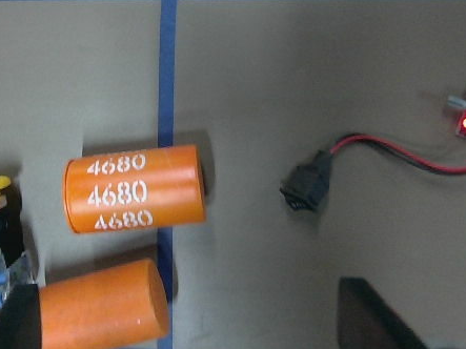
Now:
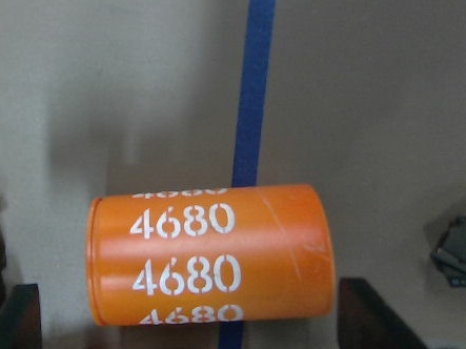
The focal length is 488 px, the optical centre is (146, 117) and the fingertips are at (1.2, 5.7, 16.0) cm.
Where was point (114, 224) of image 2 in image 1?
[78, 171]
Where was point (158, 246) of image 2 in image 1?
[102, 179]
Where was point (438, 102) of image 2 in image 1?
[278, 94]
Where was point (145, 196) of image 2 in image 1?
[99, 155]
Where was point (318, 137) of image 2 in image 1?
[206, 119]
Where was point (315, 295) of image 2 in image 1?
[190, 203]
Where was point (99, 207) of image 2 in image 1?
[71, 164]
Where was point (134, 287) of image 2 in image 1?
[88, 202]
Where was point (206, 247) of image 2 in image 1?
[128, 177]
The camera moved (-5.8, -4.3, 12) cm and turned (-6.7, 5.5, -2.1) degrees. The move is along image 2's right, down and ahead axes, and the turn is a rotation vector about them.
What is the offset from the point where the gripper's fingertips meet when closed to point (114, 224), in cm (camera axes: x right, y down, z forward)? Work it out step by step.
In image 1: (78, 171)
Lens distortion: small
With the camera's turn undone = (78, 171) rotated by (6.7, -5.5, 2.1) degrees = (29, 111)
Disparity in y = 111 - 224 = -113 px
Pixels from centre = 111 - 117 = -6 px
Depth = (focal length * move down - pixels from centre * move ahead) / disparity = (488 * (-4.3) - (-6) * 12) / (-113) = (-2098.4 - (-72)) / (-113) = -2026.4 / (-113) = 17.9 cm
Right of the camera = (x - centre x) * depth / focal length = (114 - 146) * 17.9 / 488 = -1.2 cm
Down from the camera = (y - centre y) * depth / focal length = (224 - 117) * 17.9 / 488 = 3.9 cm
From the fingertips = (right, down, depth) - fingertips = (-1.2, 3.9, 17.9) - (1.2, 5.7, 16.0) = (-2.4, -1.8, 1.9) cm
Between the fingers? no
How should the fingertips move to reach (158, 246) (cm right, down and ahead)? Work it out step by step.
In image 1: (102, 179)
Lens distortion: small
With the camera's turn undone = (102, 179) rotated by (6.7, -5.5, 2.1) degrees = (53, 119)
Disparity in y = 119 - 246 = -127 px
Pixels from centre = 119 - 117 = 2 px
Depth = (focal length * move down - pixels from centre * move ahead) / disparity = (488 * (-4.3) - 2 * 12) / (-127) = (-2098.4 - 24) / (-127) = -2122.4 / (-127) = 16.7 cm
Right of the camera = (x - centre x) * depth / focal length = (158 - 146) * 16.7 / 488 = 0.4 cm
Down from the camera = (y - centre y) * depth / focal length = (246 - 117) * 16.7 / 488 = 4.4 cm
From the fingertips = (right, down, depth) - fingertips = (0.4, 4.4, 16.7) - (1.2, 5.7, 16.0) = (-0.8, -1.3, 0.7) cm
Between the fingers? maybe
